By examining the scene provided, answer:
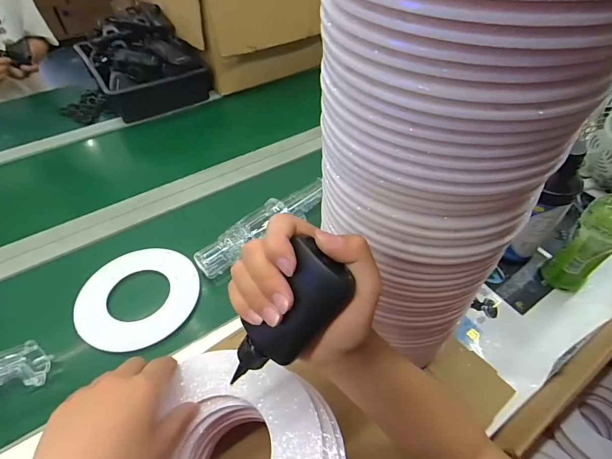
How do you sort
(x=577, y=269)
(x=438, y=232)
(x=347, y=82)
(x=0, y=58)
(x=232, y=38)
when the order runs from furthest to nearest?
1. (x=0, y=58)
2. (x=232, y=38)
3. (x=577, y=269)
4. (x=438, y=232)
5. (x=347, y=82)

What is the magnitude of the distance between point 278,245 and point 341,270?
0.147ft

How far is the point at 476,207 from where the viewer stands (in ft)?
0.854

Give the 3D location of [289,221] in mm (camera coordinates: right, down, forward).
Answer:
(-11, -5, 250)

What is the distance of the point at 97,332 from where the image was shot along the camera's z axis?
1.860 ft

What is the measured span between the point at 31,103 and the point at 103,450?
1.301 meters

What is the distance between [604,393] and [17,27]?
1.853 meters

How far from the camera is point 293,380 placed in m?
0.367

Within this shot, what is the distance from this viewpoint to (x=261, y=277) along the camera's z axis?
246 millimetres

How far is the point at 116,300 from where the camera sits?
605 millimetres

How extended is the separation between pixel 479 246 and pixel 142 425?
1.002ft

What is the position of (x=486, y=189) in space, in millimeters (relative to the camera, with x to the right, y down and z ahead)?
(125, -27, 248)

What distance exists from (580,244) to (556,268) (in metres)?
0.063

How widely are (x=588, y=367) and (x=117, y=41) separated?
3.867 ft

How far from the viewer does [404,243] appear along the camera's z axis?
0.972 ft

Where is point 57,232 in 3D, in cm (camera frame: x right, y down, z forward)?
(-49.8, 0.6, 73.2)

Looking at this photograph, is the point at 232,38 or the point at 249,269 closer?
the point at 249,269

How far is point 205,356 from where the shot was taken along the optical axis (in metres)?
0.394

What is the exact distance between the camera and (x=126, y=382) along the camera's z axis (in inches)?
11.65

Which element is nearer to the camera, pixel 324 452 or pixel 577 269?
pixel 324 452

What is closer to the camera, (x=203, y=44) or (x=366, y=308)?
(x=366, y=308)

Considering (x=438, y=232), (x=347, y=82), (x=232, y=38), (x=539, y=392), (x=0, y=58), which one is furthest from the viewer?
(x=0, y=58)

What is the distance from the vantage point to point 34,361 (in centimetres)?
52.1
